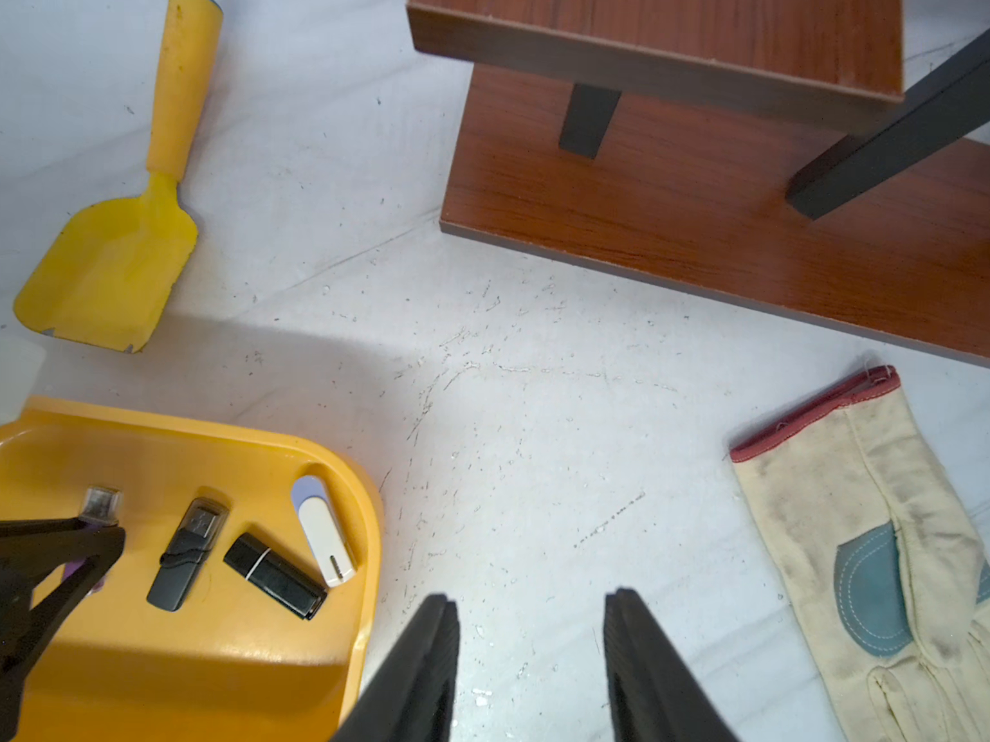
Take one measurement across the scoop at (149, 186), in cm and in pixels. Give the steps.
Real size ≈ 18.1 cm
Edges: (71, 340), (216, 56)
Size in pixels = sqrt((216 - 71)^2 + (340 - 56)^2) = 319 px
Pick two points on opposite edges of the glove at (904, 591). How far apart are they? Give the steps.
Real size ≈ 12.8 cm
Edges: (808, 645), (982, 548)
Size in pixels = sqrt((982 - 808)^2 + (645 - 548)^2) = 199 px
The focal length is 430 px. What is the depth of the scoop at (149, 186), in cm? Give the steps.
Distance = focal length * real size / size in pixels = 430 * 18.1 / 319 = 24.4 cm
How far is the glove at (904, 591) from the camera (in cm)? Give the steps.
Distance = focal length * real size / size in pixels = 430 * 12.8 / 199 = 27.7 cm
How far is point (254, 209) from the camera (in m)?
0.27
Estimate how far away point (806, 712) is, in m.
0.27
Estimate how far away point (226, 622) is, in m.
0.24
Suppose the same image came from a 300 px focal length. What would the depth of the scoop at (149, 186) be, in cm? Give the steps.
Distance = focal length * real size / size in pixels = 300 * 18.1 / 319 = 17.0 cm
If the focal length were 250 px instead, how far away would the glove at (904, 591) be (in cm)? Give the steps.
Distance = focal length * real size / size in pixels = 250 * 12.8 / 199 = 16.1 cm
